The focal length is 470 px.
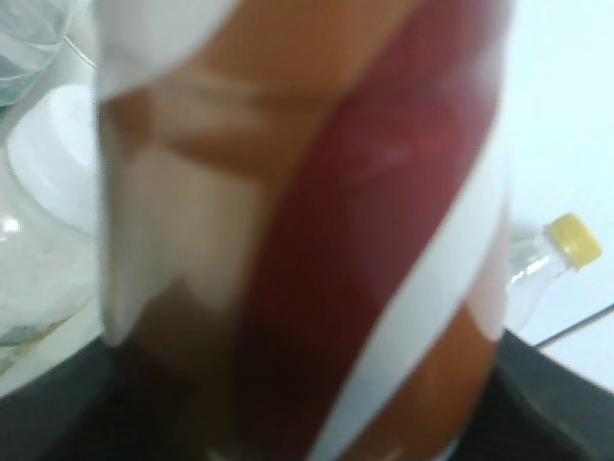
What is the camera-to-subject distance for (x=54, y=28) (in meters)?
0.178

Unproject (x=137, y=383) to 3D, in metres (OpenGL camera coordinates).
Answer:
(-0.028, -0.028, -0.078)

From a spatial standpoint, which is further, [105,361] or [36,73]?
[36,73]

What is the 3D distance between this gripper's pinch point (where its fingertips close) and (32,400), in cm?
6.4

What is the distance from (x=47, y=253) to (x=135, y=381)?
5.9 centimetres

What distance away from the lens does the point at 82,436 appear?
0.061m

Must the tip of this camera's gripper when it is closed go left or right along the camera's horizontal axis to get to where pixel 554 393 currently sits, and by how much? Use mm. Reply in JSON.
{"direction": "right", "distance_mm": 37}

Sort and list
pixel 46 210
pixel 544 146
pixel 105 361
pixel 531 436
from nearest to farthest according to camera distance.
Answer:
pixel 531 436 → pixel 105 361 → pixel 46 210 → pixel 544 146

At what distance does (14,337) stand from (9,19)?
11.0 cm

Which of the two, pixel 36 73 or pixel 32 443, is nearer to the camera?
pixel 32 443

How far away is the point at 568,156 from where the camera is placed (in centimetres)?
33.6

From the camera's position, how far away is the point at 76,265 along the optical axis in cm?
12.7

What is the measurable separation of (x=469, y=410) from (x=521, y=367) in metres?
0.011

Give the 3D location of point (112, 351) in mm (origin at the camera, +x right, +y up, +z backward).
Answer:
(-35, -25, -85)

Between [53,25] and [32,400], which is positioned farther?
[53,25]

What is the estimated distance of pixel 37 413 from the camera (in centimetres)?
6.6

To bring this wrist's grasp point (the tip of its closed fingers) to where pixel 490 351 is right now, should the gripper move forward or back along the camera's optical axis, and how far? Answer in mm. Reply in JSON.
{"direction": "back", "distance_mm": 39}

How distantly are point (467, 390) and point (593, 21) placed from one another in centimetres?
33.1

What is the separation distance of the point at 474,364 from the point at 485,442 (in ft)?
0.041

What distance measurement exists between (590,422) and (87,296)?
0.127 meters

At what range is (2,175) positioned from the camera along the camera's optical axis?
0.378 ft

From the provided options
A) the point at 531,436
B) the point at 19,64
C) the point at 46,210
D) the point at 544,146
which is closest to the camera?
the point at 531,436

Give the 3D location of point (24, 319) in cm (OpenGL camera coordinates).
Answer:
(-7.5, -2.8, -12.4)

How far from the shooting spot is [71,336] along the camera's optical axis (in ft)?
0.783

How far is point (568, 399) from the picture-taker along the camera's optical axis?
0.067 metres

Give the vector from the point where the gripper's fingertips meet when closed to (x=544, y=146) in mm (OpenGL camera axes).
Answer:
(168, 72, -215)

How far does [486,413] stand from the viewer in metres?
0.069
